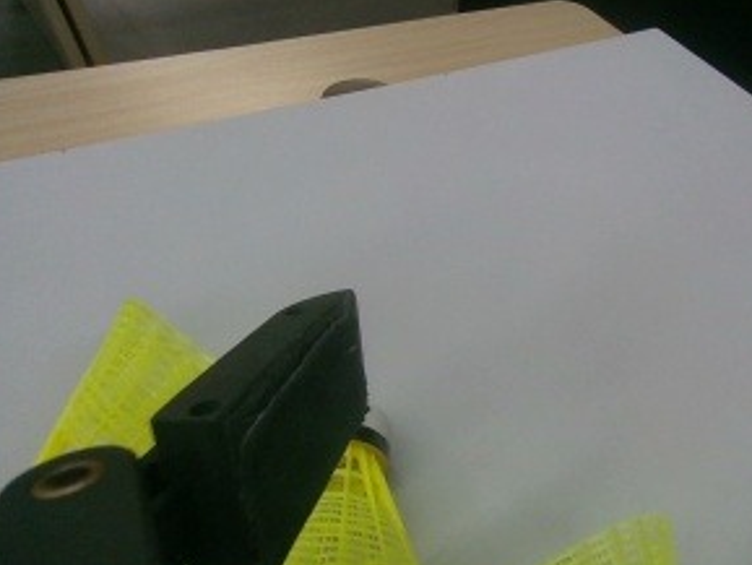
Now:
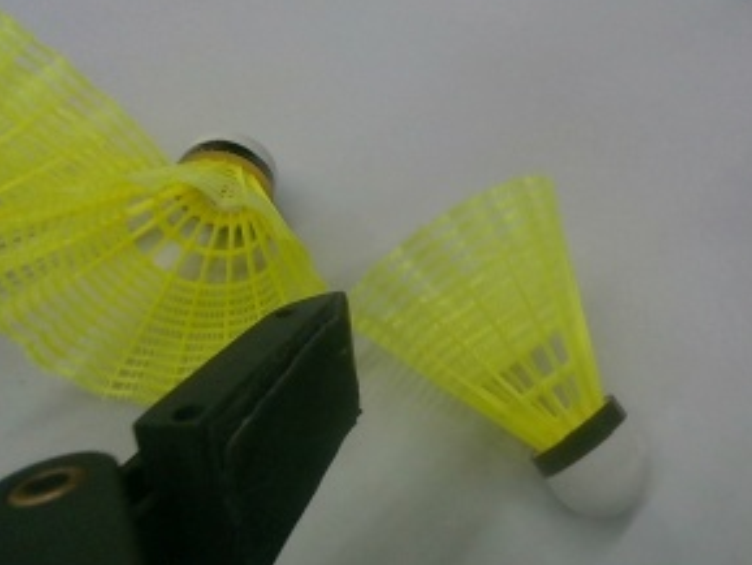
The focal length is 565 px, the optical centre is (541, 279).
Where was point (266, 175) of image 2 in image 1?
[383, 448]
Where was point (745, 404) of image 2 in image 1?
out of view
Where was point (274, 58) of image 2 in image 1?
[383, 263]
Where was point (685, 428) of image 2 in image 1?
out of view
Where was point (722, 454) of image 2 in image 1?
out of view
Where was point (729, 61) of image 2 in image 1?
out of view
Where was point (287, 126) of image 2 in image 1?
[394, 350]
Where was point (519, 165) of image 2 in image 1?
[613, 396]
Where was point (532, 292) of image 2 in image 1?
out of view
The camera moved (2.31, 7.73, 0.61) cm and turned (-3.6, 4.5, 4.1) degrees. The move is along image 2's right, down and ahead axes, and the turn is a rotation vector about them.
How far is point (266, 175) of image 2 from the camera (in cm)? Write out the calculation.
Same point in image 1: (383, 448)
Lens distortion: small
Corrected for the turn = (383, 448) rotated by (3.6, -4.5, -4.1) degrees = (349, 426)
Parallax in y = 426 - 175 = 251 px
Pixels from centre = 426 - 279 = 147 px
Depth = (focal length · move down - pixels from centre · move ahead) / parallax = (565 · 7.73 - 147 · 0.61) / 251 = (4367.45 - 89.67) / 251 = 4277.78 / 251 = 17.0 cm
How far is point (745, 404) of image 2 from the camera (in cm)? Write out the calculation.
Same point in image 1: out of view, so can't triangulate
Depth ≈ 17.8 cm
